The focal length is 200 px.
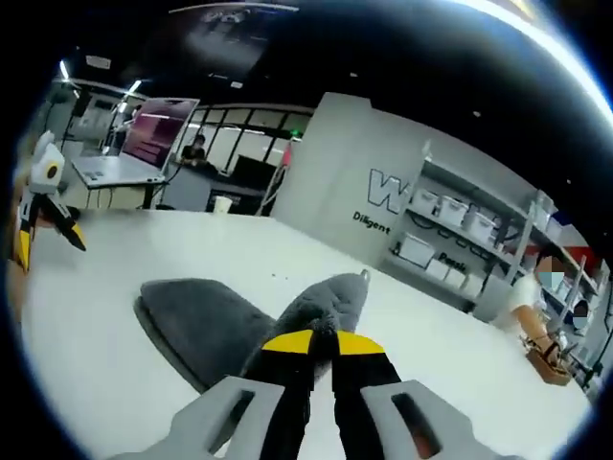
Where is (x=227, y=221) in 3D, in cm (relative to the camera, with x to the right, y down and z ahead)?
(-36.9, -6.9, 78.2)

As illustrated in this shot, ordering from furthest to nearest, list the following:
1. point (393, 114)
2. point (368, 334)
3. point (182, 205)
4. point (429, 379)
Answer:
point (393, 114), point (182, 205), point (368, 334), point (429, 379)

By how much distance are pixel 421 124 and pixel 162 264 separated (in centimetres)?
313.8

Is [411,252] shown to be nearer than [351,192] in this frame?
Yes

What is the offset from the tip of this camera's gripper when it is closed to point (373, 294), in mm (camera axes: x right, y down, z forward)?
(183, 138, 535)

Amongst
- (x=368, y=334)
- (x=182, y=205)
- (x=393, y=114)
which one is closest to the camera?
(x=368, y=334)

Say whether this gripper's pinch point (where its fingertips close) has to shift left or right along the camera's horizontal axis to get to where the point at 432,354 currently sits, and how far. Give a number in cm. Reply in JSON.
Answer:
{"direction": "right", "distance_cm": 28.0}

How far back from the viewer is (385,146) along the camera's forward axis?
248.6 centimetres

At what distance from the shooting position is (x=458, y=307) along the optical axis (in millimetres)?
2151

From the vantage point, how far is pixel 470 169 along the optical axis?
6.718 feet

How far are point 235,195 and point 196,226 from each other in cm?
191.6

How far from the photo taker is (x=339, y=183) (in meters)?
2.70

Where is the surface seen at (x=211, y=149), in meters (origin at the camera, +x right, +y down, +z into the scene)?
(-2.728, -2.319, 4.374)

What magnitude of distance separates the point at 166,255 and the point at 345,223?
2494 millimetres

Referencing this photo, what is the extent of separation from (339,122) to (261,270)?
9.102ft

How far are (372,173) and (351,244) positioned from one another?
3.333 feet

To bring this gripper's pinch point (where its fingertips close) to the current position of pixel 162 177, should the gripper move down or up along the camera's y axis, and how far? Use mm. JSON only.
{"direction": "up", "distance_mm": 227}

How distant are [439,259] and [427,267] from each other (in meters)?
0.52

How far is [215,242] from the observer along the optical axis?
1.792ft

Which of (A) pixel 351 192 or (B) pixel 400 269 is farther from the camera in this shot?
(A) pixel 351 192

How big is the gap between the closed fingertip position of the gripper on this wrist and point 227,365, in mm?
152

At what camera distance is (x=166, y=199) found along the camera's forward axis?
224.1cm

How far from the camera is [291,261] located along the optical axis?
2.199 feet

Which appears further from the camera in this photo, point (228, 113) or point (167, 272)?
point (228, 113)

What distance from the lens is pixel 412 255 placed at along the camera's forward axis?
2.10m

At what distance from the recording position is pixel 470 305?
2.06 metres

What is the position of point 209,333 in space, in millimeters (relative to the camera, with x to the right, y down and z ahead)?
(-134, 120, 208)
